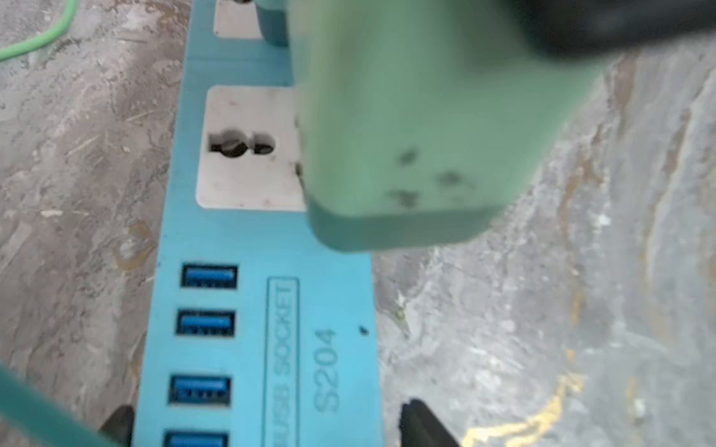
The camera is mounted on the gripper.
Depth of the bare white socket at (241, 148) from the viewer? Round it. The camera is 4 inches from the bare white socket at (241, 148).
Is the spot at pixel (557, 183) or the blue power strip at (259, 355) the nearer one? That would be the blue power strip at (259, 355).
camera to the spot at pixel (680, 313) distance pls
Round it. 6 inches or so.
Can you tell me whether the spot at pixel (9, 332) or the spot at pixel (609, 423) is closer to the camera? I'd say the spot at pixel (9, 332).
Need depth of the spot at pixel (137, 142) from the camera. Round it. Estimated at 5 inches.
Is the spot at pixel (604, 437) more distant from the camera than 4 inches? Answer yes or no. yes
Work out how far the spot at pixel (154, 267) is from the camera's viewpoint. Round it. 5 inches, roughly.
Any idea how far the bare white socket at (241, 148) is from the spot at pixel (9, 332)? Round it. Best guess: 3 inches.
